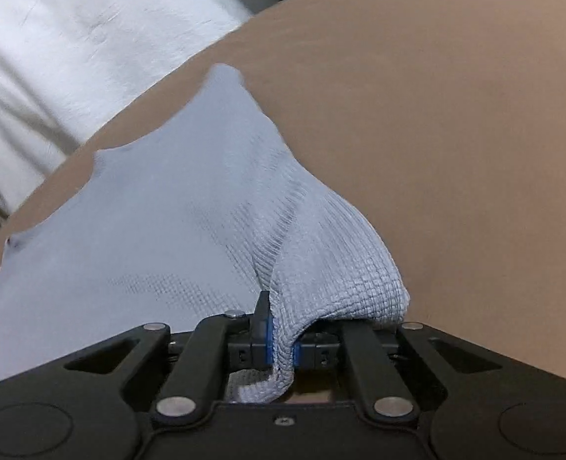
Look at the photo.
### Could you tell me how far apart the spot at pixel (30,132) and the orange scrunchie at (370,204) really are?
Not visible.

